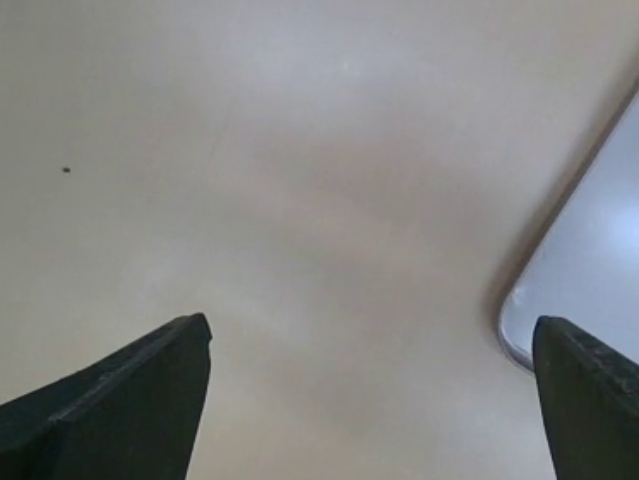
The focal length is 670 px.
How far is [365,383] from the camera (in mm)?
291

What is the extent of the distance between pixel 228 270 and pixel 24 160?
0.303 feet

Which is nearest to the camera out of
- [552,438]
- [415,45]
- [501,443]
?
[552,438]

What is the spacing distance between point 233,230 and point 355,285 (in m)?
0.055

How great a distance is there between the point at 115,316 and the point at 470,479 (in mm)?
171

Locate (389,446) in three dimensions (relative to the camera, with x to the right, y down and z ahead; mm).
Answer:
(31, 92, 295)

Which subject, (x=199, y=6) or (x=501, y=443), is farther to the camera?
(x=501, y=443)

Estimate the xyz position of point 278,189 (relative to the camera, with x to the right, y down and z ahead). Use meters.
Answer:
(-0.016, -0.021, 0.279)

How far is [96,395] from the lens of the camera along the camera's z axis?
10.2 centimetres

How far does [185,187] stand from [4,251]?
8.1 centimetres

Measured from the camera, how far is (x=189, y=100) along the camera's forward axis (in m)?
0.276

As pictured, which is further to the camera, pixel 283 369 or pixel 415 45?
pixel 283 369

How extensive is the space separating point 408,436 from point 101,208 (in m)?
0.163

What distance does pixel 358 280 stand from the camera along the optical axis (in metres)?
0.283

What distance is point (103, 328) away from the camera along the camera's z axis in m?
0.296

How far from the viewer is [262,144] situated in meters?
0.277

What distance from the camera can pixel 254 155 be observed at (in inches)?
10.94

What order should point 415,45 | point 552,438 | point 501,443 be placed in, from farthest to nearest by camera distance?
point 501,443 > point 415,45 > point 552,438

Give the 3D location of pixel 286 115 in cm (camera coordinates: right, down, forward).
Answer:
(-1.3, -5.0, 27.4)

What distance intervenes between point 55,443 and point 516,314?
0.225 m

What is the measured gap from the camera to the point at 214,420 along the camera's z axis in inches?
11.78

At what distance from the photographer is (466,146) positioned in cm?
27.0

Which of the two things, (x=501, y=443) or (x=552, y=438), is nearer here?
(x=552, y=438)
